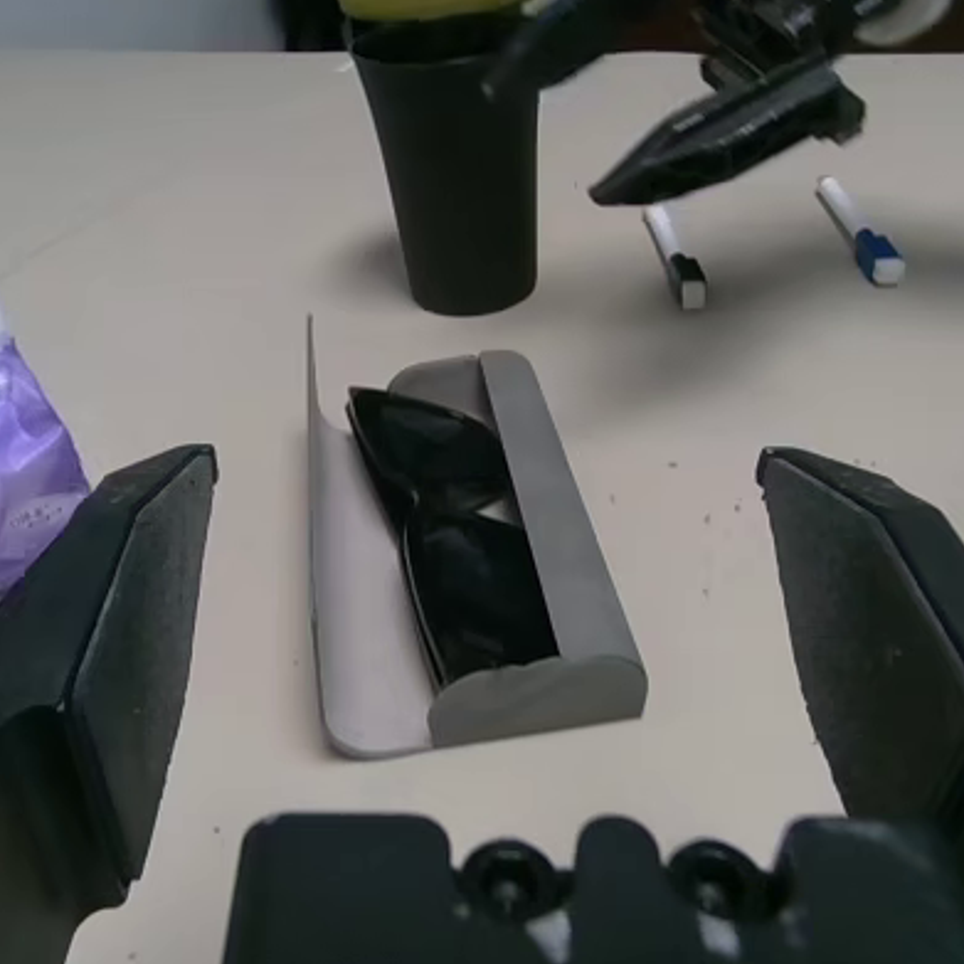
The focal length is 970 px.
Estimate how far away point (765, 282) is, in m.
0.427
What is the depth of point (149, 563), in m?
0.102
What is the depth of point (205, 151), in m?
0.669
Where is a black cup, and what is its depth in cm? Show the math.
Pixel: (454, 146)
Edges: (432, 23), (497, 309)
Apparent span = √((497 − 432)² + (309 − 23)²) = 293 px
Real span ≈ 12.7 cm
Depth = focal length × real span / apparent span = 970 × 12.7 / 293 = 42.0 cm
